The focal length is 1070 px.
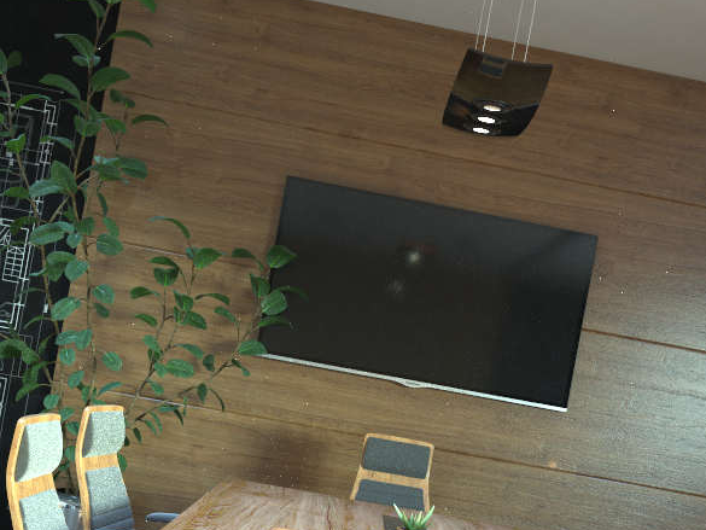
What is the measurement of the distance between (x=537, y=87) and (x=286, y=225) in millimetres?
3207

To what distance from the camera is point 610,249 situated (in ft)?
22.7

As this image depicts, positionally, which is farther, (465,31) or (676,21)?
(465,31)

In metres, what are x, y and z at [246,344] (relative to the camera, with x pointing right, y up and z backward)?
(-0.65, -0.49, -6.65)

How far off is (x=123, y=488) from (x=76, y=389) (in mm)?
2404

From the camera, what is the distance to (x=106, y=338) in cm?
690

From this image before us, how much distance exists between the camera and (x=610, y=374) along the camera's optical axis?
685 centimetres

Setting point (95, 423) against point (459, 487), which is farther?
point (459, 487)

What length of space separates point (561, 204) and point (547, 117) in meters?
0.57

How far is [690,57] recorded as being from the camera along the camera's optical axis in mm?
6639

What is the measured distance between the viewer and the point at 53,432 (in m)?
3.66

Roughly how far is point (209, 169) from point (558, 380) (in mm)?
2603

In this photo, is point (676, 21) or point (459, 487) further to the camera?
point (459, 487)

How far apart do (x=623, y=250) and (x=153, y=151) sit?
3.08 metres

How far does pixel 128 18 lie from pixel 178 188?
111cm

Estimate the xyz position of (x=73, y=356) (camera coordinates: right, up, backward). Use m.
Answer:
(-1.60, -0.53, -6.26)

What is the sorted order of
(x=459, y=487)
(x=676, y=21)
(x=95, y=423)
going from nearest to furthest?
(x=95, y=423) < (x=676, y=21) < (x=459, y=487)

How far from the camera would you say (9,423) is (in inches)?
274

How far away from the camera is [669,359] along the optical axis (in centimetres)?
685

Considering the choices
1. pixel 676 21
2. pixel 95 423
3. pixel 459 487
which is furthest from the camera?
pixel 459 487

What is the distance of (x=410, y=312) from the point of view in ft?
22.4

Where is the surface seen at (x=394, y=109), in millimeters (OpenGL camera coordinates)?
(270, 991, -7027)

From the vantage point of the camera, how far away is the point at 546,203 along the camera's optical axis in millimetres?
6959
